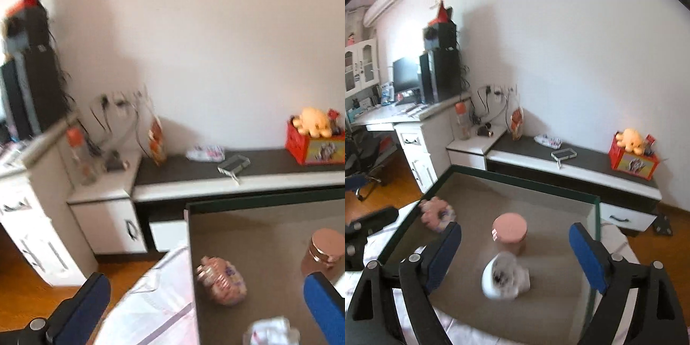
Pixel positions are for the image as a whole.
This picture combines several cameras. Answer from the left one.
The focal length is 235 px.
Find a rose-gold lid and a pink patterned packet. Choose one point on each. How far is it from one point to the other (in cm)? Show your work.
Rose-gold lid: at (327, 250), depth ≈ 22.7 cm
Pink patterned packet: at (222, 285), depth ≈ 21.6 cm
Offset across the image ≈ 12.0 cm
Depth offset = 22.7 - 21.6 = 1.1 cm
Straight-line distance = √(offset across the image² + depth offset²) = √(12.0² + 1.1²) = 12.1 cm
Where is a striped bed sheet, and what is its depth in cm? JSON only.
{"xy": [150, 340], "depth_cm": 21.0}
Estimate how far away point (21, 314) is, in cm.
85.5
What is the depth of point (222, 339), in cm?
20.6
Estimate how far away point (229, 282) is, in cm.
22.1
